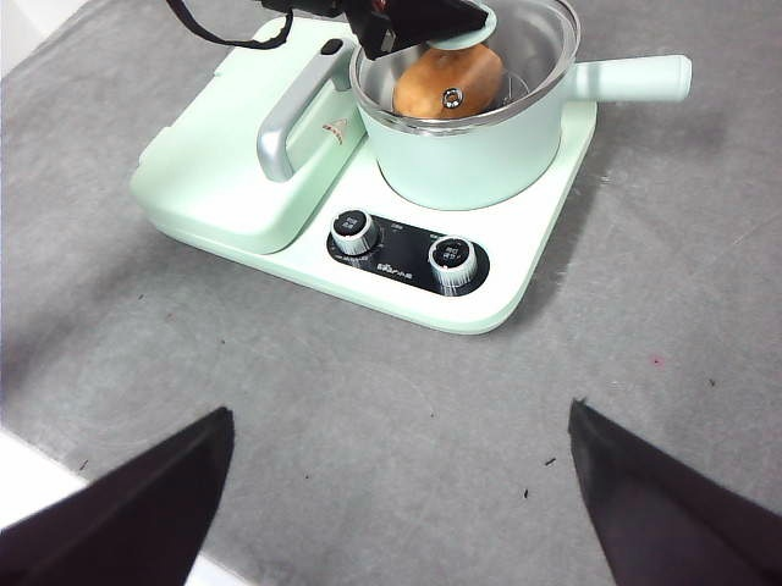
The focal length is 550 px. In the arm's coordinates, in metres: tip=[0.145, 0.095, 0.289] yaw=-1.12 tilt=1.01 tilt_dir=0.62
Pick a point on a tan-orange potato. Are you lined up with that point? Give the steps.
Tan-orange potato: pixel (449, 82)
Where the gripper would land if lowered straight down: below the image
Gap right in the image ≈ 0.002 m
Gap up in the image ≈ 0.297 m
Image right, in the arm's axes = (cos(yaw), sin(yaw)) = (cos(-1.12), sin(-1.12)) = (0.436, -0.900)
Image up, in the arm's axes = (-sin(yaw), cos(yaw)) = (0.900, 0.436)
Move = gap right × image right + gap up × image up = 0.002 × (0.436, -0.900) + 0.297 × (0.900, 0.436) = (0.268, 0.128) m
New position = tip + move = (0.145, 0.095) + (0.268, 0.128) = (0.413, 0.223) m
Distance to move = √(0.268² + 0.128²) = 0.297 m
Lined up (within 0.02 m)? 0.297 ≥ 0.02, so no
